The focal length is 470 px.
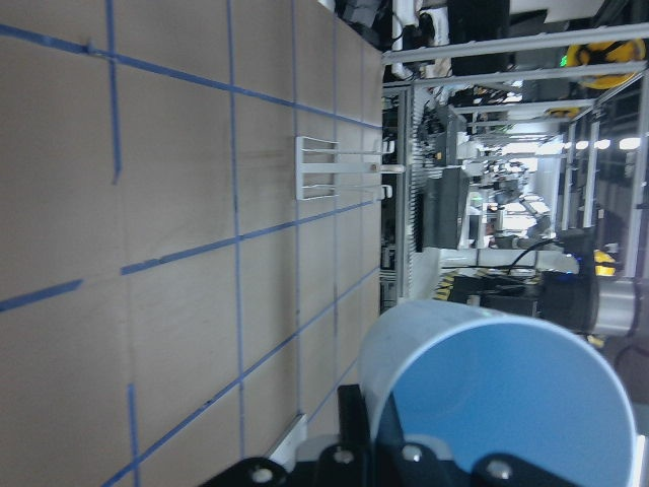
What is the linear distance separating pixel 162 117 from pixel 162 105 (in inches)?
0.60

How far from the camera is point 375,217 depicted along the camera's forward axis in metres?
1.604

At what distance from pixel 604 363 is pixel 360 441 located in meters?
0.089

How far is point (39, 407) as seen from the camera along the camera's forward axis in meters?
0.445

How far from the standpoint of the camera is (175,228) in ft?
2.046

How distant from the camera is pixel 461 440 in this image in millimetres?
192

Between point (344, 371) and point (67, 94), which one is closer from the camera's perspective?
point (67, 94)

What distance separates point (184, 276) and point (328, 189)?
1.865 ft

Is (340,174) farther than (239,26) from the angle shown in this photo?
Yes

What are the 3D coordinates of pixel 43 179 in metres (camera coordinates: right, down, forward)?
(-0.267, -0.062, 0.440)

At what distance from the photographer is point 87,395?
49.9 centimetres

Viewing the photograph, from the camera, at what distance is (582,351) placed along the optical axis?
15.8 centimetres

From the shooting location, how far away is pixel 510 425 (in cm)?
18.3

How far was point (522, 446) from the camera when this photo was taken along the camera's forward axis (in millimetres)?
177

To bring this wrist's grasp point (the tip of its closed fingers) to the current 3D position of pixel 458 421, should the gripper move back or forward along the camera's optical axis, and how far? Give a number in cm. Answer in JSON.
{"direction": "forward", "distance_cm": 3.6}

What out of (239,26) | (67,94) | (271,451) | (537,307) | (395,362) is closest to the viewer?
(395,362)

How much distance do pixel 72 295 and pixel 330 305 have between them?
30.89 inches

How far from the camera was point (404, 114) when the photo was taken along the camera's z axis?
7.027ft

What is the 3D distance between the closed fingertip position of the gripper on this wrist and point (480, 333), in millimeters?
64

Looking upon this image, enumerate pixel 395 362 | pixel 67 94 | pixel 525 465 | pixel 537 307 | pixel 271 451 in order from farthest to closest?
pixel 271 451, pixel 537 307, pixel 67 94, pixel 395 362, pixel 525 465

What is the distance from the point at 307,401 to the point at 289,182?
51.1 cm

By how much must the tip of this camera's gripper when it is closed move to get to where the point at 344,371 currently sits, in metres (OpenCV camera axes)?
(0.036, 0.303, 1.181)

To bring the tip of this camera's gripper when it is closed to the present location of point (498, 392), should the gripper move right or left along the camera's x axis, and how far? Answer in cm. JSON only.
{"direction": "right", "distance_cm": 5.6}

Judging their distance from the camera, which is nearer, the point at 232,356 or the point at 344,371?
the point at 232,356

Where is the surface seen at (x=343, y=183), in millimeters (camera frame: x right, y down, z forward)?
(43, -167, 1264)

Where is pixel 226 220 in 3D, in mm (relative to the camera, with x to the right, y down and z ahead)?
(-158, -39, 736)
